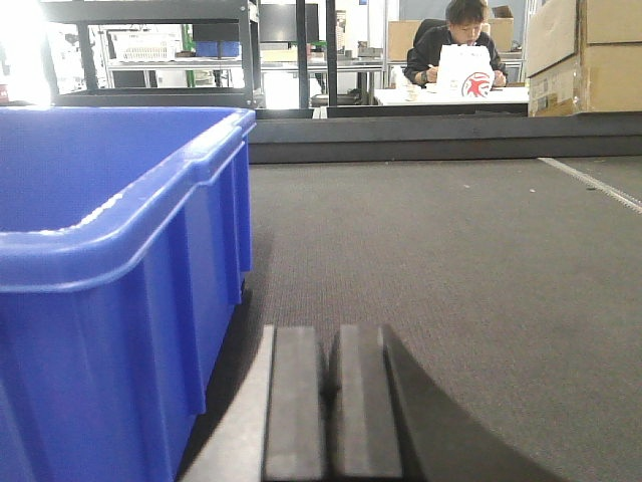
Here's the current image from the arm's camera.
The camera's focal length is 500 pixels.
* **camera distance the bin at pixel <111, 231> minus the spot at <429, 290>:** -30 cm.
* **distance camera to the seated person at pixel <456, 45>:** 231 cm.
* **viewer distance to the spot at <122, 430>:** 21 cm.
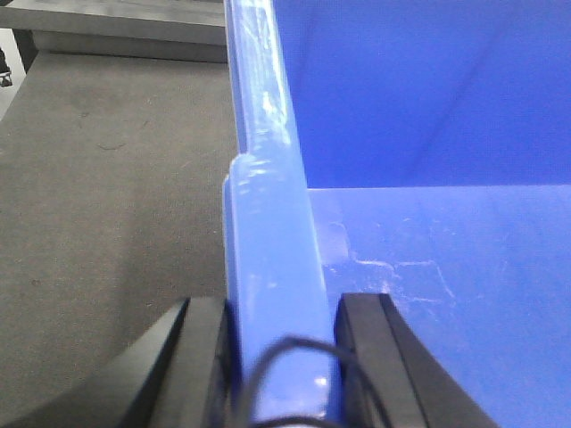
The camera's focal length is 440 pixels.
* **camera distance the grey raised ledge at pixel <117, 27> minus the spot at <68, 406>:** 73 cm.
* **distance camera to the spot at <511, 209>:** 35 cm.
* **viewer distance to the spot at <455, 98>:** 28 cm.
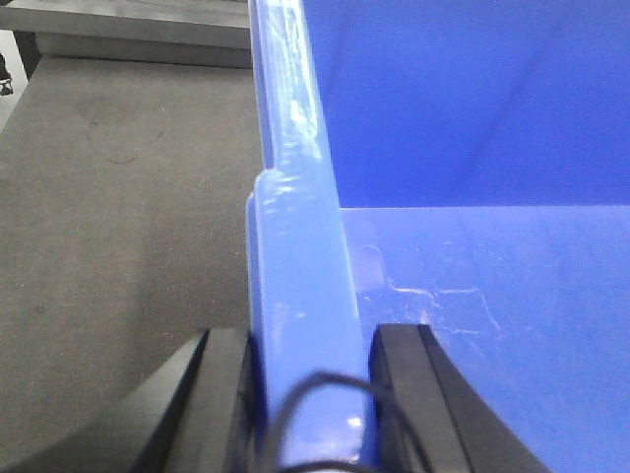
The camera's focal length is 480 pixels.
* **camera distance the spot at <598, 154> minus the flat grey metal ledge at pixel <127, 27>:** -47 cm.
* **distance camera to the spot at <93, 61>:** 83 cm.
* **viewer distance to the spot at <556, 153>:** 32 cm.
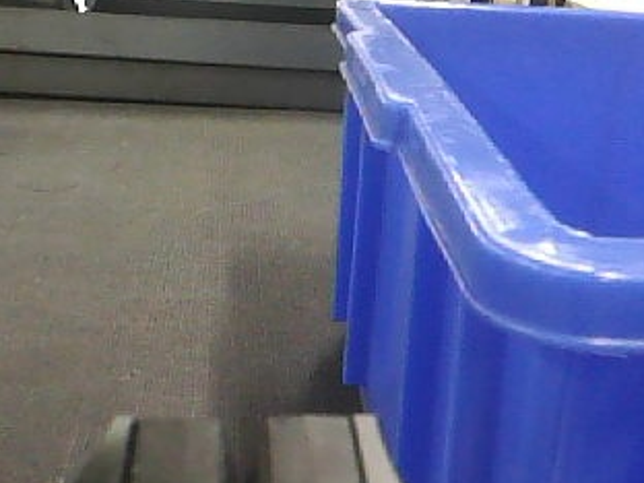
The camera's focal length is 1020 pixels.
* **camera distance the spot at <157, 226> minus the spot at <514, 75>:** 17 cm.
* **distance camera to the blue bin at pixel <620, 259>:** 19 cm.
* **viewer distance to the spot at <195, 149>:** 83 cm.
